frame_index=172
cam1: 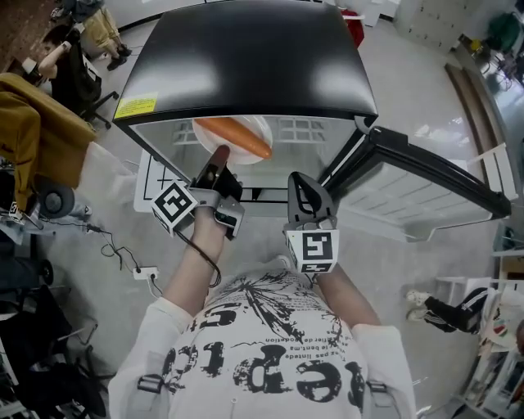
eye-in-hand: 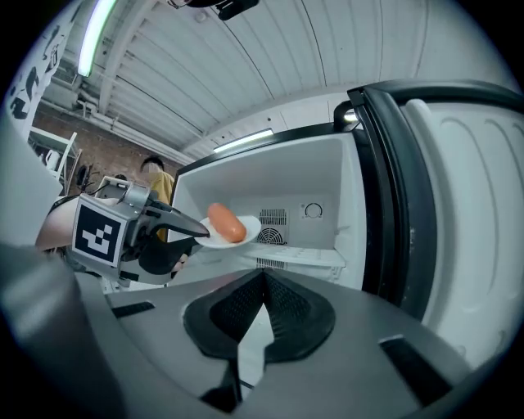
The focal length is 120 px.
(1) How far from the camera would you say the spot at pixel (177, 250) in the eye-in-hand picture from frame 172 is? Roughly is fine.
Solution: 15 cm
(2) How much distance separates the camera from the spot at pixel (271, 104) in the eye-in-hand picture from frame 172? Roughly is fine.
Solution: 141 cm
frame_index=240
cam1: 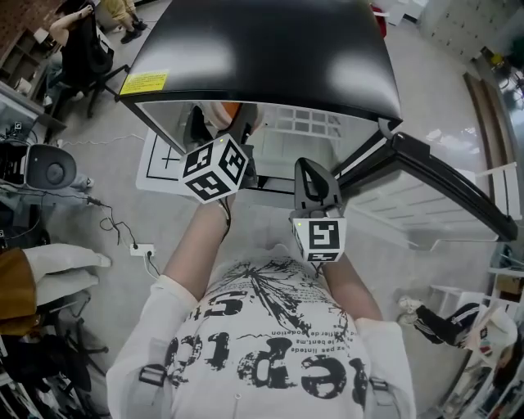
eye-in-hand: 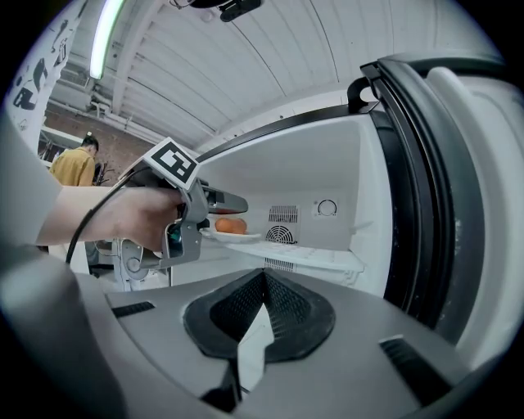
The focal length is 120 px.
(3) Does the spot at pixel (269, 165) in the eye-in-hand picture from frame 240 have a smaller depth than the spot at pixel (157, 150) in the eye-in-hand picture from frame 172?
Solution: Yep
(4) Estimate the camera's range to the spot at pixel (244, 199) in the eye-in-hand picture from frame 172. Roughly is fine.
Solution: 42 cm
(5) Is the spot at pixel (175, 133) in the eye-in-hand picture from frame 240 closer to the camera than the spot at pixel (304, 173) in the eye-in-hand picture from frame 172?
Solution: Nope
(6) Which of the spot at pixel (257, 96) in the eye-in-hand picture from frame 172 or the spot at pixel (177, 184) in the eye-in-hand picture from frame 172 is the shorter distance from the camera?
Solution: The spot at pixel (177, 184) in the eye-in-hand picture from frame 172
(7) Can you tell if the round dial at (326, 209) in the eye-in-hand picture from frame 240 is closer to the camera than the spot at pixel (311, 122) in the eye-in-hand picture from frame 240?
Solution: Nope
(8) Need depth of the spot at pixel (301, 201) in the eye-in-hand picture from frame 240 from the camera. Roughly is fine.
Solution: 32 cm
